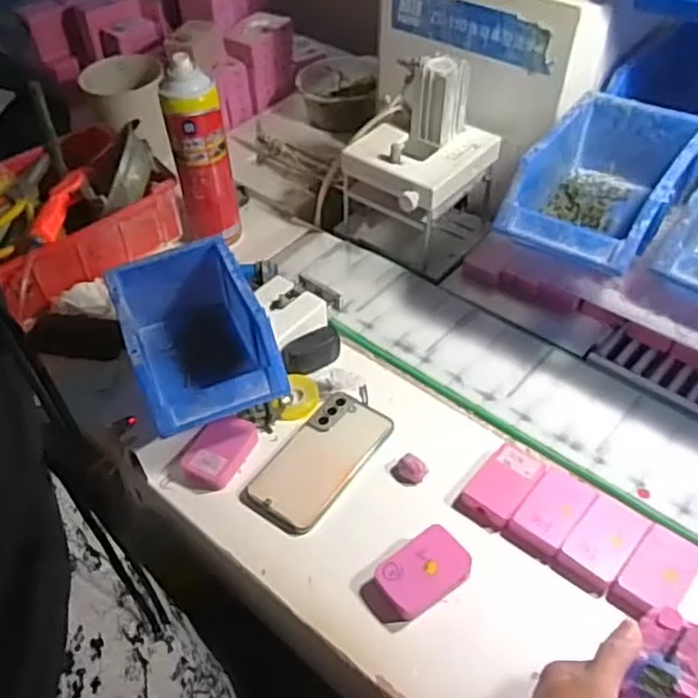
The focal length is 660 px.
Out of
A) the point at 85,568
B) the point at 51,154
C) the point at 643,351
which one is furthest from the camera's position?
the point at 51,154

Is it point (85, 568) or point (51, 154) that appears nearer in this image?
point (85, 568)

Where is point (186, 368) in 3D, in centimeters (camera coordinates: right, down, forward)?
(-15.8, 2.0, 62.6)

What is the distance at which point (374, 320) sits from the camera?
28.34 inches

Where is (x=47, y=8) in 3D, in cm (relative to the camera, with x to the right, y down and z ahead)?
(-46.8, -52.2, 104.2)

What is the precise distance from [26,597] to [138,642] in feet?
0.416

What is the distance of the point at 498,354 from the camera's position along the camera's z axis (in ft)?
2.238

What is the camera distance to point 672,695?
39.2 centimetres

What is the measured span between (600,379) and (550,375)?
0.046m

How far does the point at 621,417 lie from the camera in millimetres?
625

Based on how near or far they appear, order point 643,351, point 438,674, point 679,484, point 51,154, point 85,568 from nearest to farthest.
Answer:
1. point 85,568
2. point 438,674
3. point 679,484
4. point 643,351
5. point 51,154

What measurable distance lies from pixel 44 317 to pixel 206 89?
0.310 metres

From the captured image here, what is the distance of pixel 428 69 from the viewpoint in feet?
2.391

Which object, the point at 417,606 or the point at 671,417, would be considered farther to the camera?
the point at 671,417

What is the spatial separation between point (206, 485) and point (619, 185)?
49.9 cm

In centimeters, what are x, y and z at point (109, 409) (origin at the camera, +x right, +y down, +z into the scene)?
(-24.5, 6.2, 65.1)

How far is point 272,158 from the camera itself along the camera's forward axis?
0.957 meters

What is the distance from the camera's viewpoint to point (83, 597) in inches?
14.72

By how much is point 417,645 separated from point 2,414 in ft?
1.209

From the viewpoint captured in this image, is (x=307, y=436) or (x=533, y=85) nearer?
(x=307, y=436)

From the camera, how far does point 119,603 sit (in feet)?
1.323

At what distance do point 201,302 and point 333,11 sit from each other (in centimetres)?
73.1

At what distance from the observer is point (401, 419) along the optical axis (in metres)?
0.654
